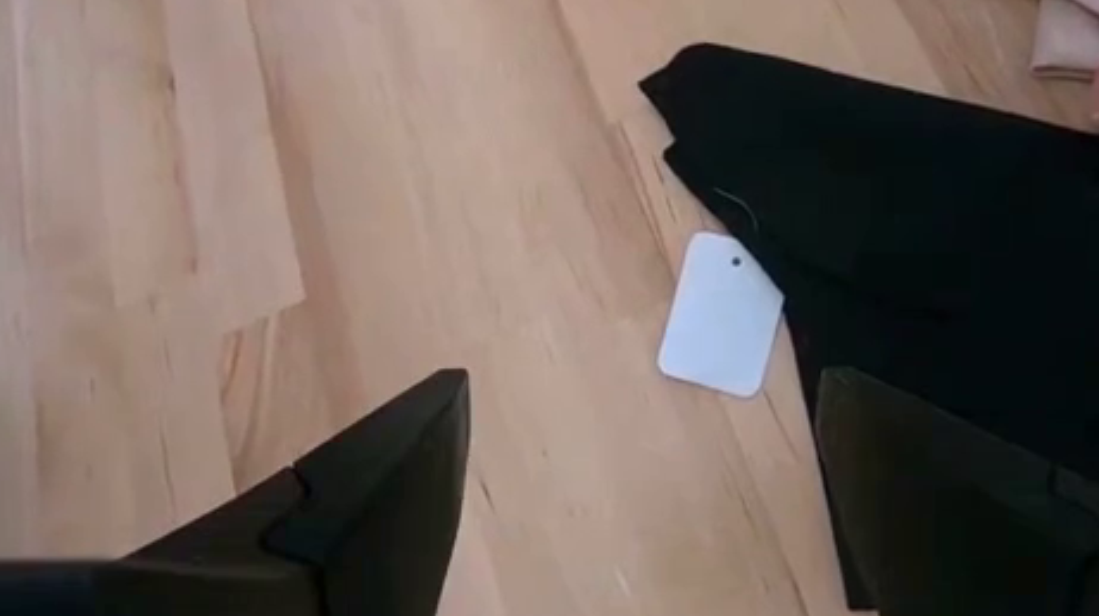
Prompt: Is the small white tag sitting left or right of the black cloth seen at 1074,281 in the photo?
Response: left

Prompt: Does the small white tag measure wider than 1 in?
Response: yep

